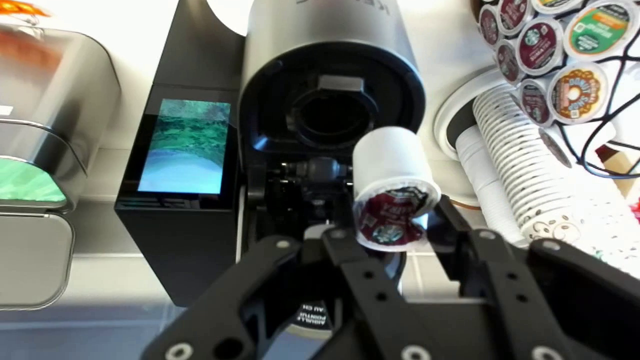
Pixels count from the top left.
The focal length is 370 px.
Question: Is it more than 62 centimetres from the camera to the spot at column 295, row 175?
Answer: No

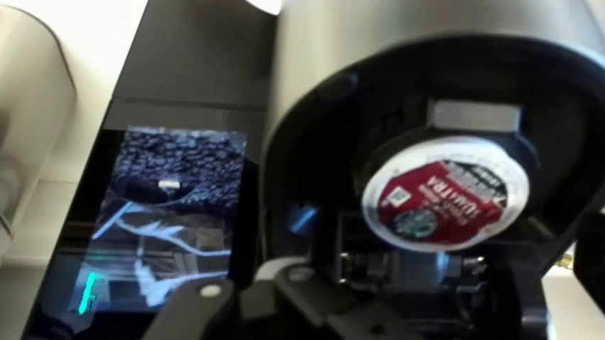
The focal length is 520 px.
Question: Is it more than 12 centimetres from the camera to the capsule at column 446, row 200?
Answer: Yes

